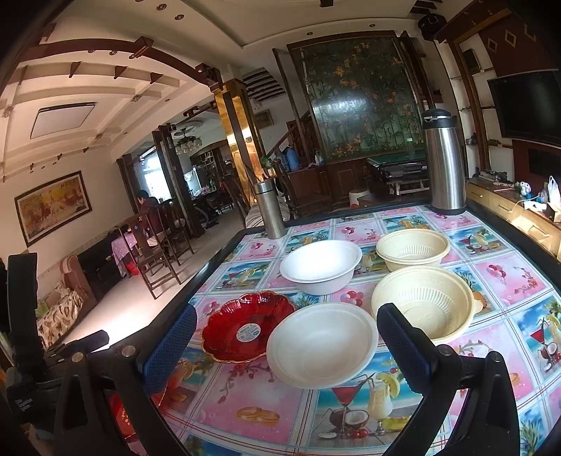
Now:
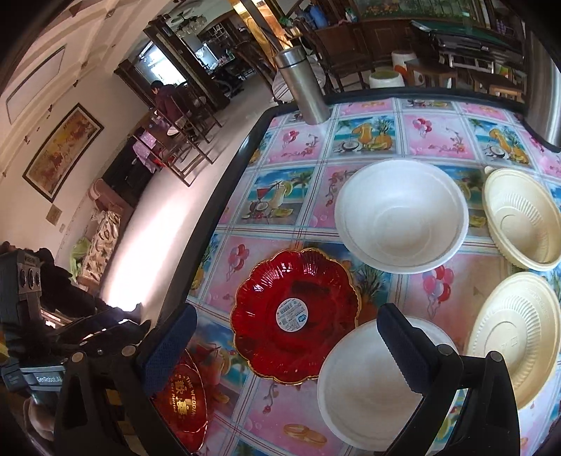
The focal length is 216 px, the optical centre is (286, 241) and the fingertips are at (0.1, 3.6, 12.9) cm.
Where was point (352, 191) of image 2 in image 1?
[291, 256]
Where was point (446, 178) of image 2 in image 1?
[352, 246]
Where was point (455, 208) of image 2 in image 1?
[356, 255]
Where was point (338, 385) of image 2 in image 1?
[281, 350]
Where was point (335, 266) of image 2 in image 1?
[281, 297]
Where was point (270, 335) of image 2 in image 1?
[231, 345]
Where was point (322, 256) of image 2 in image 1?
[271, 294]
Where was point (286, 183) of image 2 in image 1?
[250, 270]
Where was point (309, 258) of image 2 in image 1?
[263, 297]
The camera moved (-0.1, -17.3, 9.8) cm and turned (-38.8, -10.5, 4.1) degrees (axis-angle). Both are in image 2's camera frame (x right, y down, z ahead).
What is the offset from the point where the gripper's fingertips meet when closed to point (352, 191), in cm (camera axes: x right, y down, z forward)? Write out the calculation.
Same point in image 1: (291, 256)
Lens distortion: small
Corrected for the turn = (291, 256) rotated by (38.8, 10.5, -4.1) degrees = (334, 86)
Parallax in y = 86 - 191 = -105 px
Pixels from centre = 86 - 241 = -155 px
Depth = (focal length × move down - pixels from centre × move ahead) / parallax = (216 × (-17.3) - (-155) × 9.8) / (-105) = (-3736.8 - (-1519)) / (-105) = -2217.8 / (-105) = 21.1 cm
Right of the camera ≈ 6.8 cm
Down from the camera ≈ -5.1 cm
From the fingertips = (right, down, depth) - fingertips = (6.8, -5.1, 21.1) - (0.1, 3.6, 12.9) = (6.7, -8.7, 8.2) cm
Is that point where the fingertips would close? no
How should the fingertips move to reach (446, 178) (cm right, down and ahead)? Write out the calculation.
Same point in image 1: (352, 246)
Lens distortion: too large to triangulate
Depth by eye ≈ 18.3 cm
Right of the camera ≈ 17.8 cm
Down from the camera ≈ -7.0 cm
From the fingertips = (right, down, depth) - fingertips = (17.8, -7.0, 18.3) - (0.1, 3.6, 12.9) = (17.7, -10.6, 5.4) cm
Is that point where the fingertips would close? no
